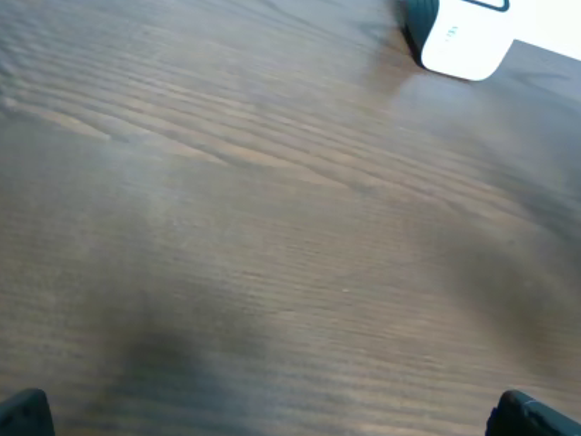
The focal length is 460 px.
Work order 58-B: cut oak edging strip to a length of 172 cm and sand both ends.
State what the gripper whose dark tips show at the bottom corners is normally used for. It is normally used for grasping and holding objects.
Is the spot @ (x=461, y=34) less than 300 millimeters away from the gripper tips or not? no
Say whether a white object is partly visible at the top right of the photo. Yes, part of a white object is visible at the top right.
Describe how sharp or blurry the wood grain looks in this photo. The wood grain looks soft and somewhat blurry.
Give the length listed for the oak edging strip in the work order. 172 cm
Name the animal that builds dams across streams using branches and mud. The beaver
